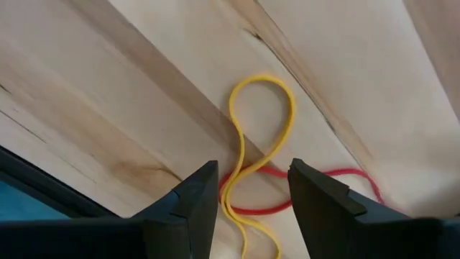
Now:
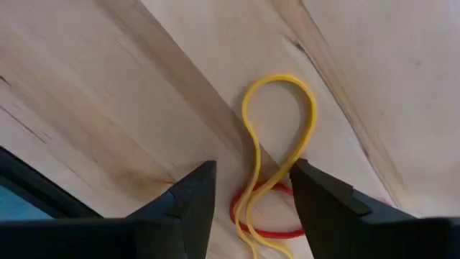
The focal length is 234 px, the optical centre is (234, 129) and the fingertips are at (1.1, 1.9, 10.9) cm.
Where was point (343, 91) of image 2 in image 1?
[307, 80]
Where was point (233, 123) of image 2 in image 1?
[218, 118]
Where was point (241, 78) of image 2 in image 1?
[222, 79]
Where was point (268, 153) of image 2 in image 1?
[252, 142]
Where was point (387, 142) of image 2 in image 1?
[350, 118]
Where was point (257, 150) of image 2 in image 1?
[242, 140]
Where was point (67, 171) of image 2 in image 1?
[66, 166]
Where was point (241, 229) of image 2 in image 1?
[229, 209]
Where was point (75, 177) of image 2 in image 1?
[74, 170]
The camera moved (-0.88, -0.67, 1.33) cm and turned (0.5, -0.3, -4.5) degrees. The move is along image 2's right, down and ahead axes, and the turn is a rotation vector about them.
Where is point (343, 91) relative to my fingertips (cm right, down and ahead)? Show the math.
Same point in image 1: (307, 80)
Lens distortion: small
With the camera's turn undone = (307, 80) rotated by (-0.5, 0.3, 4.5) degrees = (312, 88)
Parallax in x = 312 - 343 = -31 px
Pixels from centre = 312 - 234 = 78 px
Depth = (focal length * move right - pixels from centre * move ahead) / parallax = (234 * (-0.88) - 78 * 1.33) / (-31) = (-205.92 - 103.74) / (-31) = -309.66 / (-31) = 10.0 cm
Right of the camera = (x - centre x) * depth / focal length = (343 - 234) * 10.0 / 234 = 4.7 cm
Down from the camera = (y - centre y) * depth / focal length = (91 - 129) * 10.0 / 234 = -1.6 cm
Offset = (right, down, depth) - fingertips = (4.7, -1.6, 10.0) - (1.1, 1.9, 10.9) = (3.6, -3.5, -0.9) cm
Is that point where the fingertips would close? no
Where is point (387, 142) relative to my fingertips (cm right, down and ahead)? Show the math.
Same point in image 1: (350, 118)
Lens distortion: small
With the camera's turn undone = (350, 118) rotated by (-0.5, 0.3, 4.5) degrees = (352, 129)
Parallax in x = 352 - 387 = -35 px
Pixels from centre = 352 - 234 = 118 px
Depth = (focal length * move right - pixels from centre * move ahead) / parallax = (234 * (-0.88) - 118 * 1.33) / (-35) = (-205.92 - 156.94) / (-35) = -362.86 / (-35) = 10.4 cm
Right of the camera = (x - centre x) * depth / focal length = (387 - 234) * 10.4 / 234 = 6.8 cm
Down from the camera = (y - centre y) * depth / focal length = (142 - 129) * 10.4 / 234 = 0.6 cm
Offset = (right, down, depth) - fingertips = (6.8, 0.6, 10.4) - (1.1, 1.9, 10.9) = (5.7, -1.3, -0.5) cm
Is that point where the fingertips would close? no
